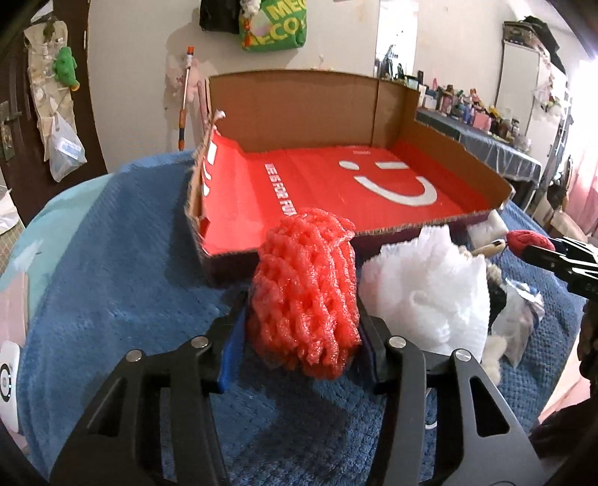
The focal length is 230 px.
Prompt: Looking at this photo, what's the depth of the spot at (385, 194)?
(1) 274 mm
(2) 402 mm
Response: 1

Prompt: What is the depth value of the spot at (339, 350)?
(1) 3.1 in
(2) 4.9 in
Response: 1

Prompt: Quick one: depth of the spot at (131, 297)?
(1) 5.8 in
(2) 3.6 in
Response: 1

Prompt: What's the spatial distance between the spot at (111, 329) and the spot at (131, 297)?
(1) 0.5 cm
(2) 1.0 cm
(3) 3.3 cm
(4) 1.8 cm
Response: 3

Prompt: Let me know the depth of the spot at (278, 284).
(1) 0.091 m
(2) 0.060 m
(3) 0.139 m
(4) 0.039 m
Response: 1

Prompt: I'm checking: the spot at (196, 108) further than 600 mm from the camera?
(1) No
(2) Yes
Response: 2

